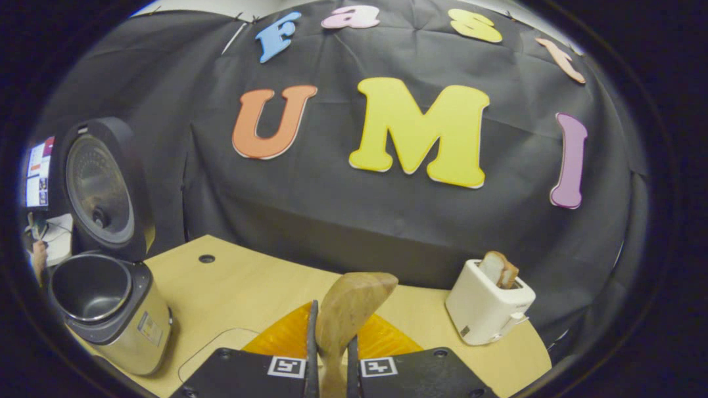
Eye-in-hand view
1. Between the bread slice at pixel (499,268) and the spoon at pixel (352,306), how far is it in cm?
45.0 centimetres.
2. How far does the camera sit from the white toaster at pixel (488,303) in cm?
31.1 centimetres.
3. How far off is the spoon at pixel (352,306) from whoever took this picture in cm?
7.6 centimetres.
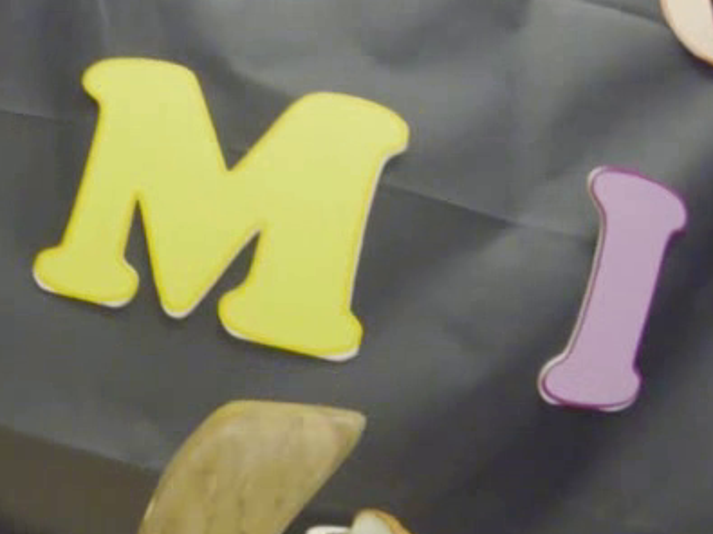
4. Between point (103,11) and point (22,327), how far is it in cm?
44.7 centimetres.
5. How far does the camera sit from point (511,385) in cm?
61.4 centimetres.
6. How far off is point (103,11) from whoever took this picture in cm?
62.6 centimetres.
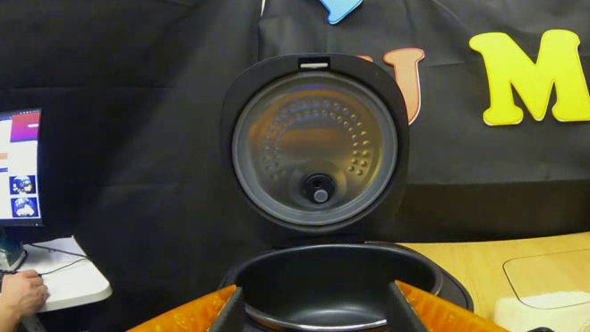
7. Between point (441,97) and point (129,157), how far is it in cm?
87.2 centimetres.
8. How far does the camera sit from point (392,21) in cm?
67.7 centimetres.
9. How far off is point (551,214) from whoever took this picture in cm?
46.4 centimetres.
